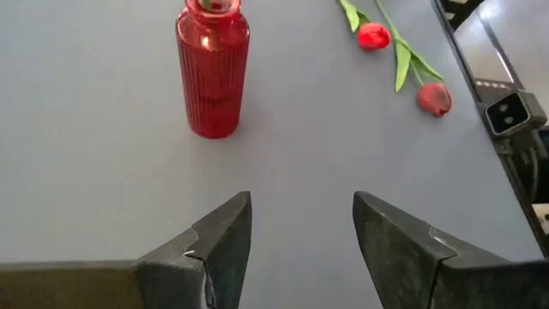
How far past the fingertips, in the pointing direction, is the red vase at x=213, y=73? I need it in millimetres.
111mm.
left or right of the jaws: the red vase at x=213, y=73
Left.
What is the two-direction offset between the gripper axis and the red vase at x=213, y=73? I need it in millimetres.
Left 57mm, then up 44mm.
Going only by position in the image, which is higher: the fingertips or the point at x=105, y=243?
The fingertips.
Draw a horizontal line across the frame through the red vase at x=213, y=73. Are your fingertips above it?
No.
